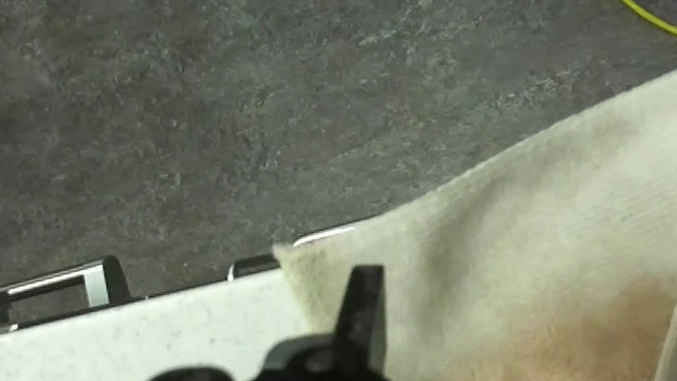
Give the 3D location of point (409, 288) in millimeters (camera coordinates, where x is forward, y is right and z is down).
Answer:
(233, 23, 32)

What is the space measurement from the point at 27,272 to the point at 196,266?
1.445 feet

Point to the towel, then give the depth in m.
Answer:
[571,235], 0.207 m

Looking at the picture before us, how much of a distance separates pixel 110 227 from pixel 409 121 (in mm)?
690

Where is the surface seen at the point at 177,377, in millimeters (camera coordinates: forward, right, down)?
(112, -24, 28)

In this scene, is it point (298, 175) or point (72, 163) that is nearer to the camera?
point (298, 175)

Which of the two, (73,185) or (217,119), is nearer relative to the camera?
(217,119)

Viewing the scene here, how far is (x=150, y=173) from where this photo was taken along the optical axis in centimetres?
148.0

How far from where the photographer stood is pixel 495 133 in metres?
1.147

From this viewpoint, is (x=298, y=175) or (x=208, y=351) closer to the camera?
(x=208, y=351)

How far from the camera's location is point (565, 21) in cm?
108.1

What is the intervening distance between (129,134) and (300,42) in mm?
426

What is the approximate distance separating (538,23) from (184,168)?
0.730 meters

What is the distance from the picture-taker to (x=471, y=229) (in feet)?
0.726

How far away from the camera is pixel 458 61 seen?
116.9 centimetres

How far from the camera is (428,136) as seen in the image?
1204mm

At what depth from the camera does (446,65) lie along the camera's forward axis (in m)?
1.179

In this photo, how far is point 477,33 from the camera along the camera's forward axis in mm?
1150
